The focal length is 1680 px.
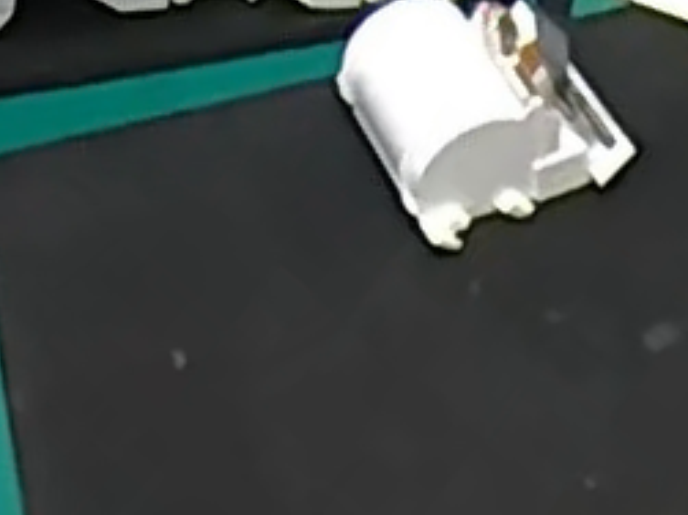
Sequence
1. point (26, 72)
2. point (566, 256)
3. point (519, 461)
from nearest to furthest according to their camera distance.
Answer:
point (519, 461)
point (566, 256)
point (26, 72)

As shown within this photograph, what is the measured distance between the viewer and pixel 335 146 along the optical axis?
0.545 metres

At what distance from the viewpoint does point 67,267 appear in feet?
1.746

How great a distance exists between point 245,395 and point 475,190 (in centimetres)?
9.8

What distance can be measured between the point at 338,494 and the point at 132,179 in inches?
5.73

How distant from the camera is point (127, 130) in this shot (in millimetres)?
577

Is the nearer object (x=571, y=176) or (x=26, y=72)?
(x=571, y=176)

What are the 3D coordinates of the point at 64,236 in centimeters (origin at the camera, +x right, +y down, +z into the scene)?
(-9.1, -0.7, 54.2)

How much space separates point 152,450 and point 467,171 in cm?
13.0

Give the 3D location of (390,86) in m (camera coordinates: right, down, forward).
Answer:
(0.015, -0.054, 0.530)

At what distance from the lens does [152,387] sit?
492 millimetres

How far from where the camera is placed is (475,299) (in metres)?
0.508

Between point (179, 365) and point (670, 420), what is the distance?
14.1cm

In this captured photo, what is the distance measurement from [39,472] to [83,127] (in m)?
0.151

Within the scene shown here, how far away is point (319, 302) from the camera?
508mm

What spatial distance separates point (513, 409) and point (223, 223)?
0.366 ft

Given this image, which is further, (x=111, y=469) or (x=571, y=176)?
(x=571, y=176)

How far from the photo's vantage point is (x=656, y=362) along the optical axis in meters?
0.488

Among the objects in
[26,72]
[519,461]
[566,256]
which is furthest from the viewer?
[26,72]

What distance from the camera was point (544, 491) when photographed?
0.462 metres

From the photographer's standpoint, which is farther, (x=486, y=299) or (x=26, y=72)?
(x=26, y=72)

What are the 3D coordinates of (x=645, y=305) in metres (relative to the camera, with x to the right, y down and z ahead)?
(0.088, 0.014, 0.501)

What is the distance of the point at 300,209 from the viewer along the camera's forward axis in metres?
0.529
